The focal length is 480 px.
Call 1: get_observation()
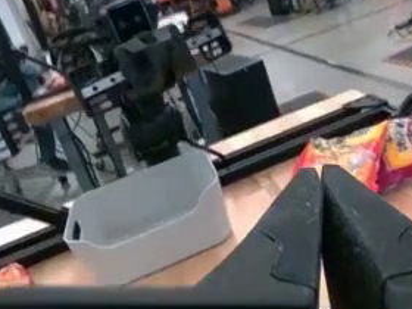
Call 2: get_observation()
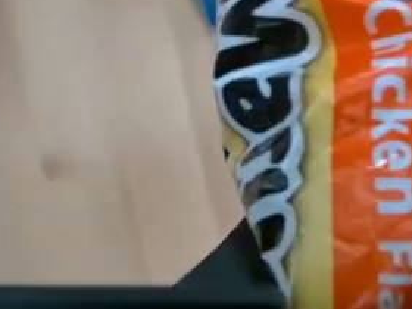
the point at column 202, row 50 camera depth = 13 in
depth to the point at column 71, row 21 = 12 in
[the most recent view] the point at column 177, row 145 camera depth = 12 in
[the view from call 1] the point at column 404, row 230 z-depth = 3 in
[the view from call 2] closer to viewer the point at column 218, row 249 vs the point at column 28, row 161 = the point at column 218, row 249
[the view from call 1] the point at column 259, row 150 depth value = 31 in
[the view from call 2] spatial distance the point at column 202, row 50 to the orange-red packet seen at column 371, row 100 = 10 in
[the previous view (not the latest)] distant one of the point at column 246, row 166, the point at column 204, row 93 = the point at column 204, row 93
